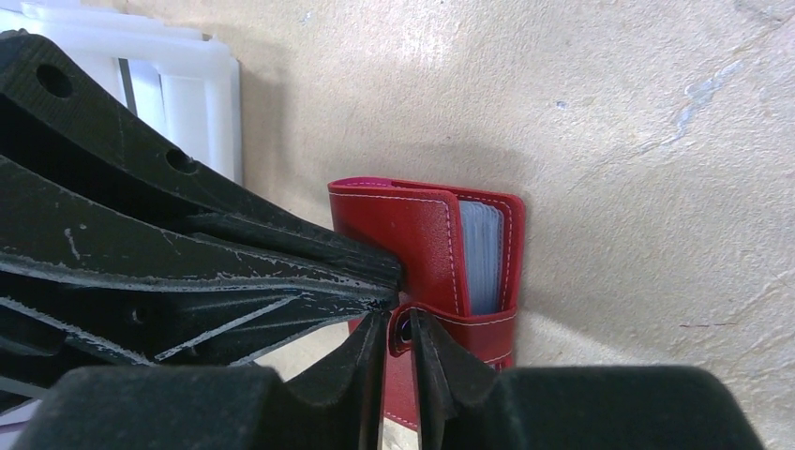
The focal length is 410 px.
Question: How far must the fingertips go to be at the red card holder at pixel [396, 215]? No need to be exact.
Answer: Approximately 0.04 metres

